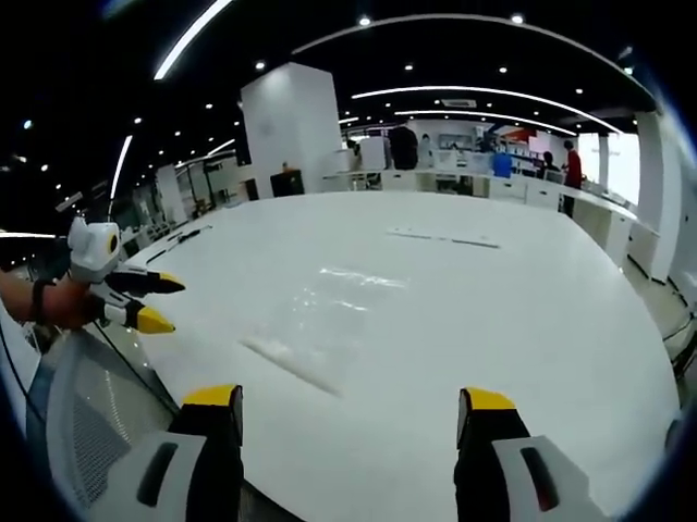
Checking: how far is the table at 524,315 from my camera right now? [m] Tell me briefly.
Somewhere near 0.26 meters.
Can you estimate how far the bag at 327,315 is from the white pillar at 289,131? [m] Tell me briefly.
Roughly 2.79 meters.
Please report the distance between the lens and the surface at 445,98. [m] Tell me briefly.
4.27 meters from the camera.
How far is the bag at 327,315 from where the picture was taken? [m] Answer in a sentence.
It's roughly 0.34 meters from the lens.
Distance from the table at 524,315 to the surface at 307,98? [m] Answer in a sentence.
My estimate is 3.17 meters.
Length of the straight line joining the surface at 505,132 and the surface at 445,98? [m] Answer in a sentence.
My estimate is 1.90 meters.
